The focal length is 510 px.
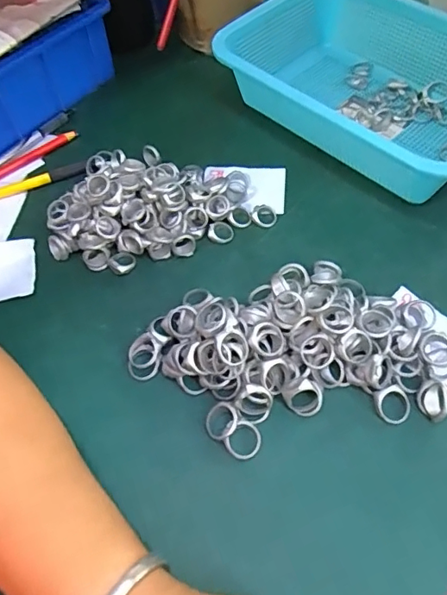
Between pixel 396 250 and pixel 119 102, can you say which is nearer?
pixel 396 250

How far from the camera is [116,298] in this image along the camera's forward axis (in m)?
0.404

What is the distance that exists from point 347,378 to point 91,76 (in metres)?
0.412

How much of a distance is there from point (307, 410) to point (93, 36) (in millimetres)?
418

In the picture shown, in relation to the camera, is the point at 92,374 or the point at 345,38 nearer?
the point at 92,374

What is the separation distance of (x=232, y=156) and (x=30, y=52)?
0.686 feet

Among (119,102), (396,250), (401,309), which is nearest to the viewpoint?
(401,309)

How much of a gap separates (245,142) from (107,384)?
269 millimetres

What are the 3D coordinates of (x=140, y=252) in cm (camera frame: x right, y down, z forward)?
(-6.7, -3.8, 41.4)

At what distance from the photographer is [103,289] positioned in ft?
1.350

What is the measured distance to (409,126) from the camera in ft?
1.547

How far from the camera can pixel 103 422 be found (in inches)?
13.73

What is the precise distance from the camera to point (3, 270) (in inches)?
16.60

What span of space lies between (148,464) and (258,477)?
0.225ft

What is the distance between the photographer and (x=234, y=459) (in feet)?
1.092

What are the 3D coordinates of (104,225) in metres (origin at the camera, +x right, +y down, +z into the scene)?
(-0.096, -0.059, 0.412)

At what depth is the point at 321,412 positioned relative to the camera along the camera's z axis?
34.5 centimetres

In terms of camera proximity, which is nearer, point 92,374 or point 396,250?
point 92,374

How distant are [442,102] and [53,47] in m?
0.384

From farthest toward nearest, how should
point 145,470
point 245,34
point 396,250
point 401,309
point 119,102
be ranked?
point 119,102 > point 245,34 > point 396,250 > point 401,309 > point 145,470

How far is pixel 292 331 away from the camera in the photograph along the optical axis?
0.347 metres

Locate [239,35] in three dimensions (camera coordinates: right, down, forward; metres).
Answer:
(0.016, -0.256, 0.469)

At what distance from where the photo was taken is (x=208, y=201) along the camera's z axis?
16.49 inches
